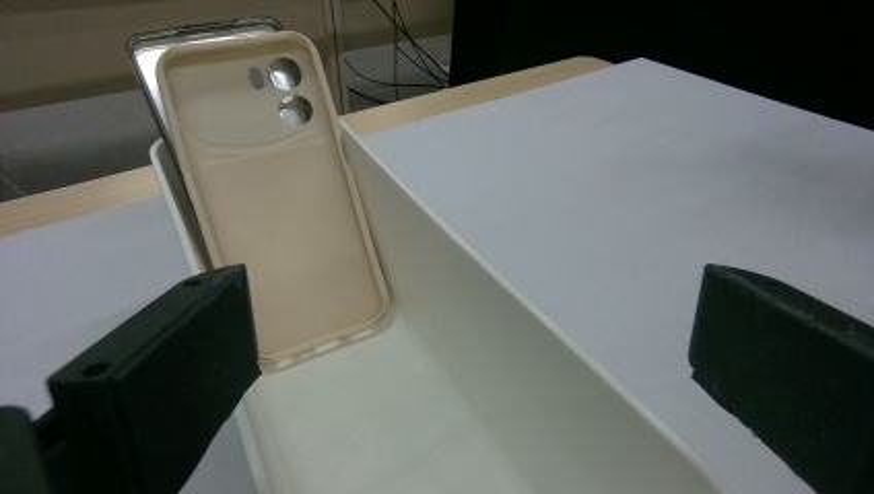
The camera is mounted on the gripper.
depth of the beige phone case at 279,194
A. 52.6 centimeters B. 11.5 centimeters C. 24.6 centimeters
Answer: C. 24.6 centimeters
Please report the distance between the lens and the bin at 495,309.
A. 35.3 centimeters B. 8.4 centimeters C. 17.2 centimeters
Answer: C. 17.2 centimeters
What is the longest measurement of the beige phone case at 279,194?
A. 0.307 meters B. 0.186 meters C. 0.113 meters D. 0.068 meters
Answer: B. 0.186 meters
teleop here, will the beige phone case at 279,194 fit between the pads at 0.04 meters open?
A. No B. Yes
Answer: A. No
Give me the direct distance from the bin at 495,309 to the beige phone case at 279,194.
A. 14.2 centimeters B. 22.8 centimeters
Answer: A. 14.2 centimeters
